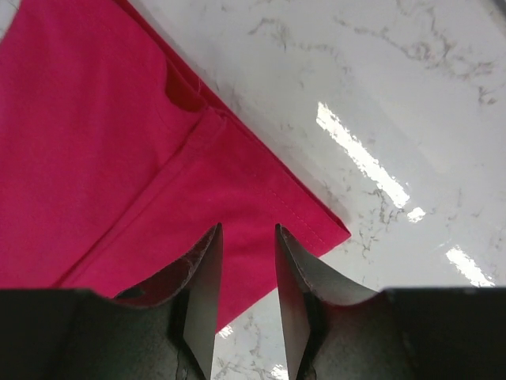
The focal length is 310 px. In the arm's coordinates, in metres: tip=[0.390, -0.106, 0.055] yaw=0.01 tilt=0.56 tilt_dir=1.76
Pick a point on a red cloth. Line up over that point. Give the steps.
Red cloth: at (125, 158)
Going straight down, the gripper lands at: (255, 205)
Error right in the picture ≈ -0.077 m
Error up in the picture ≈ 0.028 m
Picture right, in the arm's axes = (cos(yaw), sin(yaw)) = (cos(0.01), sin(0.01)) = (1.000, 0.010)
Picture up, in the arm's axes = (-sin(yaw), cos(yaw)) = (-0.010, 1.000)
Move = error right × picture right + error up × picture up = -0.077 × (1.000, 0.010) + 0.028 × (-0.010, 1.000) = (-0.077, 0.027) m
Goal = tip + move = (0.390, -0.106) + (-0.077, 0.027) = (0.313, -0.079) m
Length of the move = √((-0.077)² + 0.027²) = 0.082 m
Lined up to begin with (within 0.02 m)? 0.082 ≥ 0.02, so no
